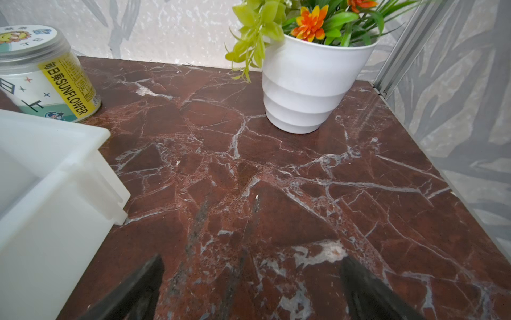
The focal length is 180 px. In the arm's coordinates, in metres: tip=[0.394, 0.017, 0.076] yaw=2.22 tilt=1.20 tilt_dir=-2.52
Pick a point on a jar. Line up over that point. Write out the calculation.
Jar: at (45, 81)
Spot straight below the gripper: (241, 288)
Error right in the image: about -0.224 m
Error up in the image: about 0.173 m
Image right, in the arm's axes = (cos(yaw), sin(yaw)) = (cos(2.22), sin(2.22)) = (-0.605, 0.797)
Image up, in the arm's axes = (-sin(yaw), cos(yaw)) = (-0.797, -0.605)
Move = error right * image right + error up * image up = -0.224 * (-0.605, 0.797) + 0.173 * (-0.797, -0.605) = (-0.002, -0.283) m
Target = tip + move = (0.394, 0.017) + (-0.002, -0.283) = (0.392, -0.266) m
Distance to move = sqrt((-0.002)^2 + (-0.283)^2) = 0.283 m
Lined up before moving (within 0.02 m)? 0.283 >= 0.02, so no
